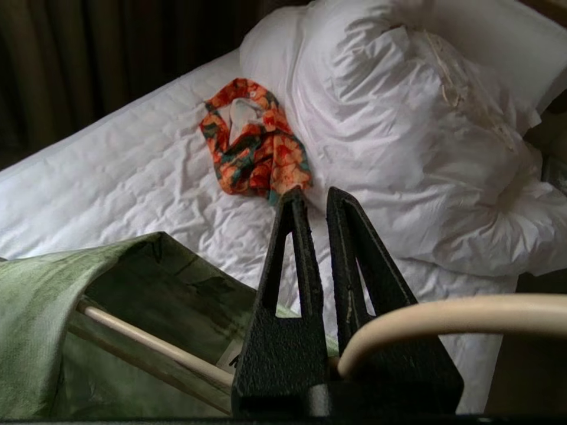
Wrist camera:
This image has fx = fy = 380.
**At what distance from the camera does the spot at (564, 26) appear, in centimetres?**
107.9

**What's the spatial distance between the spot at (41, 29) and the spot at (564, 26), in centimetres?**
168.6

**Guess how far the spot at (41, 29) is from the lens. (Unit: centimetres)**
133.4

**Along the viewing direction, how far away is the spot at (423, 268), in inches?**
38.4

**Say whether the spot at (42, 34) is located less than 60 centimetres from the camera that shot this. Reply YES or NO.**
NO

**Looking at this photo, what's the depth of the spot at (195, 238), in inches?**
34.7

